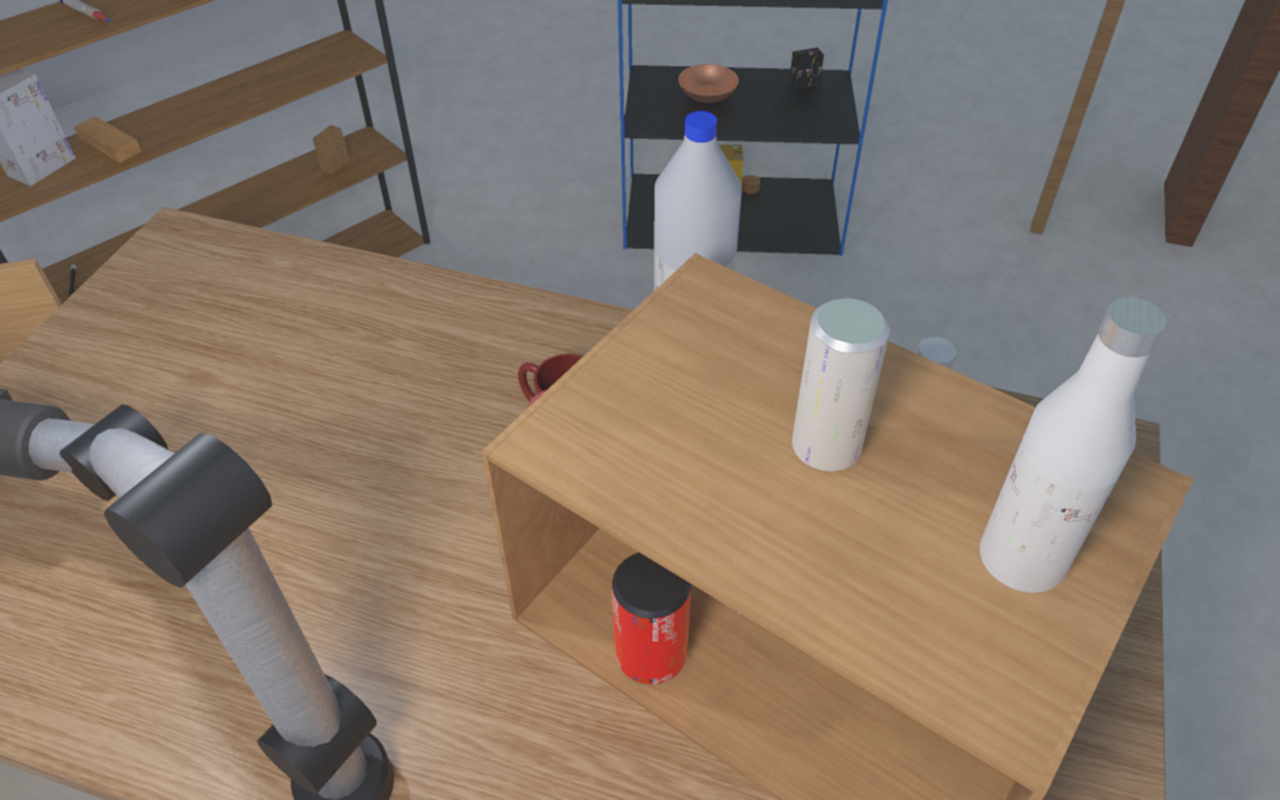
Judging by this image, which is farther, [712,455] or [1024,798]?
[712,455]

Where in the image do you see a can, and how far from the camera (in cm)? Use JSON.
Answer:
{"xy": [839, 383], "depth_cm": 71.0}

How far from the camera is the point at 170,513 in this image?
56.0 centimetres

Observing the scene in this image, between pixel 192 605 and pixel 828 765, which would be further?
pixel 192 605

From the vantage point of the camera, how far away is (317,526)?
41.60 inches

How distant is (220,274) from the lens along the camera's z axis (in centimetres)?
132.2

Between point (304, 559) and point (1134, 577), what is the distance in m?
0.745

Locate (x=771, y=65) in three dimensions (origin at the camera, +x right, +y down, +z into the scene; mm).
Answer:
(390, -992, 3077)

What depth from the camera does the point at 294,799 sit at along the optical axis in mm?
837

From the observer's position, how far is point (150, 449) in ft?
2.360

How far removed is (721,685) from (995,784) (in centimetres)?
24.2

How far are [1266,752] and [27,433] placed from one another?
178.9 centimetres

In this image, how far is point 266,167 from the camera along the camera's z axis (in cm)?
274.3

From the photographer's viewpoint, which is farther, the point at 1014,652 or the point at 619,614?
the point at 619,614

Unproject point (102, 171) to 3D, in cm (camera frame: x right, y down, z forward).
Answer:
(-98.6, -41.9, 190.2)

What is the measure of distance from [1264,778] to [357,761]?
4.849 ft

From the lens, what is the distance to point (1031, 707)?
656 mm

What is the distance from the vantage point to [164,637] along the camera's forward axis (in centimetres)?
97.2
